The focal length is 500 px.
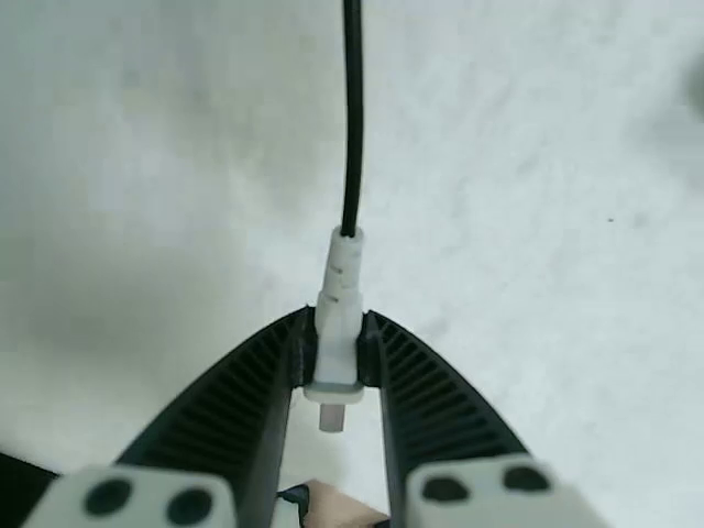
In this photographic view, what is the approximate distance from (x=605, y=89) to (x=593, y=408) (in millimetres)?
121

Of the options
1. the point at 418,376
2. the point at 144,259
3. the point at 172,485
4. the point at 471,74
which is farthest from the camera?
the point at 144,259

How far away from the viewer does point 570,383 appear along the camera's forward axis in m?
0.19

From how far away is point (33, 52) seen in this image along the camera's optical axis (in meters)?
0.15

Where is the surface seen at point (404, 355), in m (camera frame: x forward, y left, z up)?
(0.116, -0.014, -0.023)

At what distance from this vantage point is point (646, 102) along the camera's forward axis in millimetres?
147

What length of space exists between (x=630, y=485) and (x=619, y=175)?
140 millimetres

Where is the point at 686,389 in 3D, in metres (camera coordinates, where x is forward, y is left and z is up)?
(0.192, -0.131, -0.051)

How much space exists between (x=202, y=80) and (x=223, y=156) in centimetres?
2.3

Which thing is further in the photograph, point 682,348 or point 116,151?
point 682,348

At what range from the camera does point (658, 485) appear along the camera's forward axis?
0.696 ft

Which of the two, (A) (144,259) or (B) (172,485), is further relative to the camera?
(A) (144,259)

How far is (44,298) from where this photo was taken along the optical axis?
0.18 metres

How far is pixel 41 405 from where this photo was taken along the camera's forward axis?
0.20m

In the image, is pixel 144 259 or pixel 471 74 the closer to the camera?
pixel 471 74

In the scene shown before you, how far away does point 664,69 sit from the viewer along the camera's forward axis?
0.469 ft

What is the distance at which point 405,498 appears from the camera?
76mm

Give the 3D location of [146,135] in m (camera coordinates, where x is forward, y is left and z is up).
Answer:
(0.156, 0.062, 0.037)

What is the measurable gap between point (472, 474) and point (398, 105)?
4.21 inches

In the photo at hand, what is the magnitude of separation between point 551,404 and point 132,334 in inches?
6.41

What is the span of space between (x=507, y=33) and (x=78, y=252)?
0.15m

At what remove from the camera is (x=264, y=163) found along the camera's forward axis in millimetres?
158

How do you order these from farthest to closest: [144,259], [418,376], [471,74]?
[144,259] → [471,74] → [418,376]
